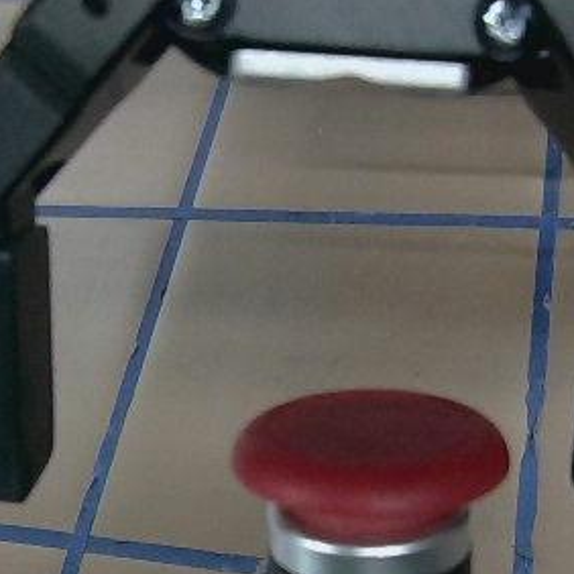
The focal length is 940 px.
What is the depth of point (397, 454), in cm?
13.1
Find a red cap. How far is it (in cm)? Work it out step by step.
Position in the image: (363, 467)
Endpoints: (235, 468), (507, 468)
Apparent size = 507 − 235 = 272 px
True size ≈ 3.9 cm
Distance = focal length × true size ÷ apparent size = 940 × 3.9 ÷ 272 = 13.5 cm
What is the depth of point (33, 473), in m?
0.139
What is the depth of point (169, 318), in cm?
59.1
